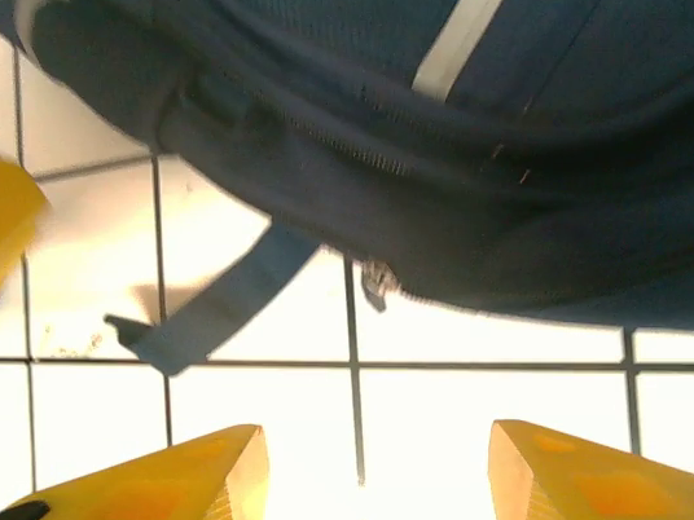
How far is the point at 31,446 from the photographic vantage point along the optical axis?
0.288 metres

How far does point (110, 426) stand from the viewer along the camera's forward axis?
0.262 metres

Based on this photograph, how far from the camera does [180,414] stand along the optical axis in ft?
0.798

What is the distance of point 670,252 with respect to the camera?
0.119 metres

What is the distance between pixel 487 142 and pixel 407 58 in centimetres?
3.0

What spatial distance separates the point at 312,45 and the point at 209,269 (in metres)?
0.126

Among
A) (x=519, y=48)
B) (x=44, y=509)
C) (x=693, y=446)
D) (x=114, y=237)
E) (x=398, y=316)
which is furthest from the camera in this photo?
(x=114, y=237)

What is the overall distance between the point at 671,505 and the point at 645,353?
0.379ft

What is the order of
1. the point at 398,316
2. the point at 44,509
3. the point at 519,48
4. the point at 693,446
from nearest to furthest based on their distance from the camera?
1. the point at 44,509
2. the point at 519,48
3. the point at 693,446
4. the point at 398,316

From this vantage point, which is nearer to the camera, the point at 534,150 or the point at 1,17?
the point at 534,150

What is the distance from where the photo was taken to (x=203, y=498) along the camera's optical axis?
0.065 meters

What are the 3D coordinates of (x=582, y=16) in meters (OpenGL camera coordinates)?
(0.054, 0.056, -0.115)

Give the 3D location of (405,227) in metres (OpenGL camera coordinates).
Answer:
(0.018, 0.010, -0.156)

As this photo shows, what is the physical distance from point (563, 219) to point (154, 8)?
0.150 metres

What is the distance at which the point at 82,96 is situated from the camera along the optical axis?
0.214 meters

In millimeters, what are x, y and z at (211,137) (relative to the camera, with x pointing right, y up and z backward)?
(-48, 43, -182)

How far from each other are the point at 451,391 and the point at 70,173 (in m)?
0.226

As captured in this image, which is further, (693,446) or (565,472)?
(693,446)

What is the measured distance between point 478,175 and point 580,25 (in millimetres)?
43

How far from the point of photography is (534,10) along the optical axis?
4.64 inches

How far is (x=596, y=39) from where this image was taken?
11.6 cm

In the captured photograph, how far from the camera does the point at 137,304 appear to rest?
10.04 inches

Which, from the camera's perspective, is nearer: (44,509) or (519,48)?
(44,509)
